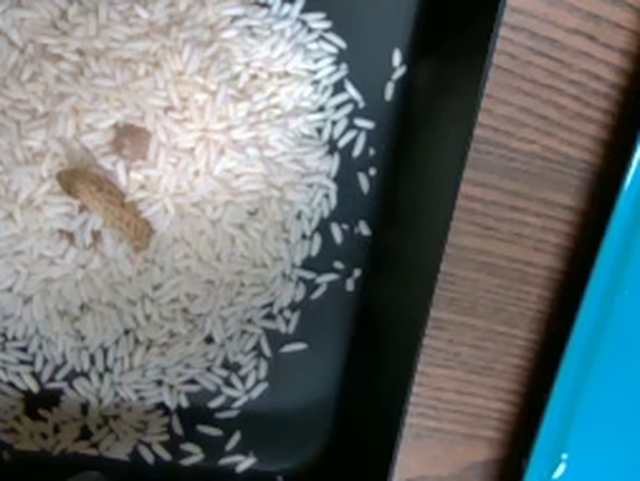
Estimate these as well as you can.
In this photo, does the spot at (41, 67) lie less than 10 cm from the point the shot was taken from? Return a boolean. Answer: False
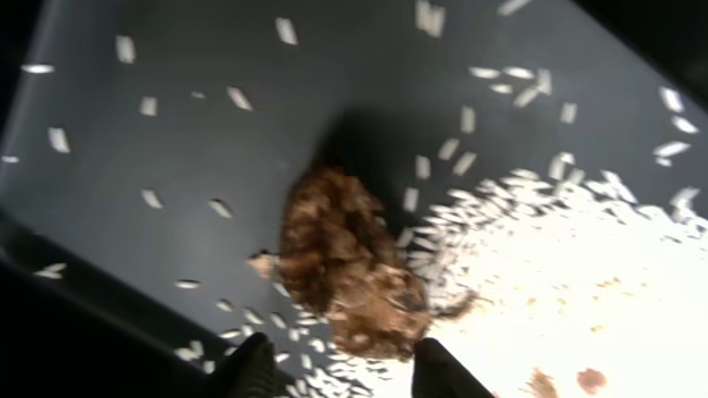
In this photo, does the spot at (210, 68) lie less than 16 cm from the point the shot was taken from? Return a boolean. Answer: True
